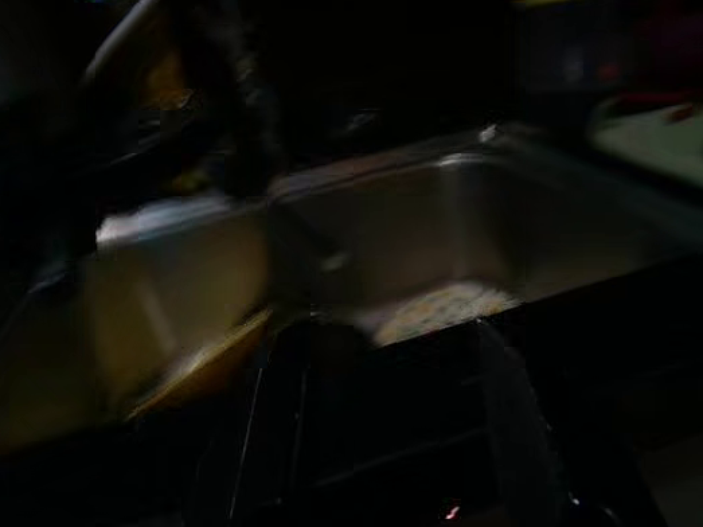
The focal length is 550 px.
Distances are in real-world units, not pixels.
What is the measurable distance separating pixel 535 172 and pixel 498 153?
76 mm

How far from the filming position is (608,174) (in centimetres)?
44.3

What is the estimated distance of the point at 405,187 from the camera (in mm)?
631

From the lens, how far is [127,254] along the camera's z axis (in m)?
0.59

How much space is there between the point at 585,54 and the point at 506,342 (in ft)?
2.08

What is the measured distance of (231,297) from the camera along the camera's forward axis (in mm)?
641

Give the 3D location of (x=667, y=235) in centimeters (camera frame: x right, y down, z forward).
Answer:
(21.5, -1.9, 36.8)

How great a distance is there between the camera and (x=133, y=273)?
596 millimetres

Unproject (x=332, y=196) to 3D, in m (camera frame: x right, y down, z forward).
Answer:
(-0.022, -0.076, 0.620)

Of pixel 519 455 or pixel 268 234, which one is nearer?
pixel 519 455

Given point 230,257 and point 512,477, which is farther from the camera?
point 230,257

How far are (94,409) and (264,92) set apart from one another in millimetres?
385

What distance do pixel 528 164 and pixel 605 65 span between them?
0.19m

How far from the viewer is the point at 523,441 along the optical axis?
0.08m

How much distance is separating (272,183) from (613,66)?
414 millimetres

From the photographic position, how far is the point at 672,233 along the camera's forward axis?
1.193 feet

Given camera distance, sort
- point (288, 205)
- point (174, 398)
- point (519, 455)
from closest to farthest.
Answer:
point (519, 455) → point (174, 398) → point (288, 205)

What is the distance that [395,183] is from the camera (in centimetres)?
62.7

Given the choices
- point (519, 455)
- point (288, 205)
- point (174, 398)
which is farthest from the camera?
point (288, 205)

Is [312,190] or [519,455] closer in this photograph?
[519,455]

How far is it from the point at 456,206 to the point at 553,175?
5.59 inches

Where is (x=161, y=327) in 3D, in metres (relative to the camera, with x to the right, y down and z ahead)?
(-0.218, 0.073, 0.626)

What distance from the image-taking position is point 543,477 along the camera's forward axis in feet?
0.24
